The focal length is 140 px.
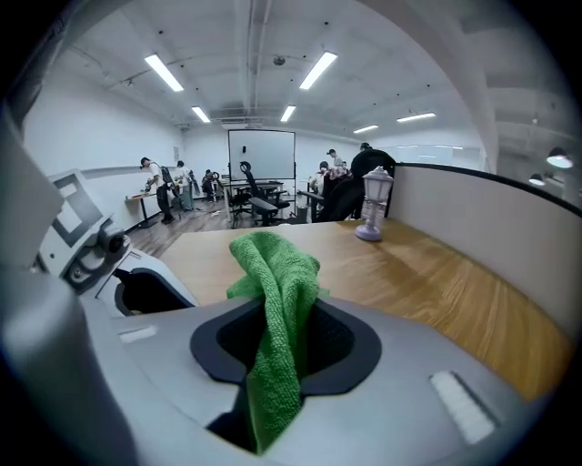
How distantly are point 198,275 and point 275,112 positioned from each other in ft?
19.54

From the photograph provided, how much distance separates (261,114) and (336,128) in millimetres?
3168

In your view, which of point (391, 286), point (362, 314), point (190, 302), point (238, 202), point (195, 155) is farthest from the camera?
point (195, 155)

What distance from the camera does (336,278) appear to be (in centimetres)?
21.9

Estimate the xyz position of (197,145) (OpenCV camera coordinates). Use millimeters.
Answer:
(-3747, -3357, 4411)

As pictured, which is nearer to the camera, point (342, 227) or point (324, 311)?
point (324, 311)

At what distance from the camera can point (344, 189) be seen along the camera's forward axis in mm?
540

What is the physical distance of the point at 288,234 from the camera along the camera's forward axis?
1.247 feet

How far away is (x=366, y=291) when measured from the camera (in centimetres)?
18.8

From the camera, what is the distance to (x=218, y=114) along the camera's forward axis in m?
3.81

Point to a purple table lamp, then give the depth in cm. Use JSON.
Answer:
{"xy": [374, 214], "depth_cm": 34.0}

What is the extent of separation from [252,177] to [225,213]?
6.319 feet

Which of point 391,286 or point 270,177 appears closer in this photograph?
point 391,286

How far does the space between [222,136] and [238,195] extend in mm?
3554

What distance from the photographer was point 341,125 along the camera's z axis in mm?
4913

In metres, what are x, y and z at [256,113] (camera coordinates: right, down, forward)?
(-1.238, -4.236, 4.103)

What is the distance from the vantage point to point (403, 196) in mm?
473

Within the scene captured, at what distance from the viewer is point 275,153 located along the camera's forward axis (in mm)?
2369

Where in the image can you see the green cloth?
(277, 300)
